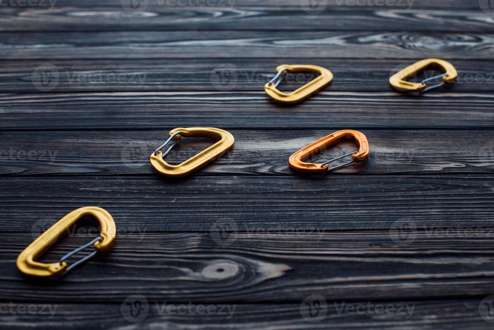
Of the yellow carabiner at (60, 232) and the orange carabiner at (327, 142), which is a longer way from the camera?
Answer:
orange carabiner
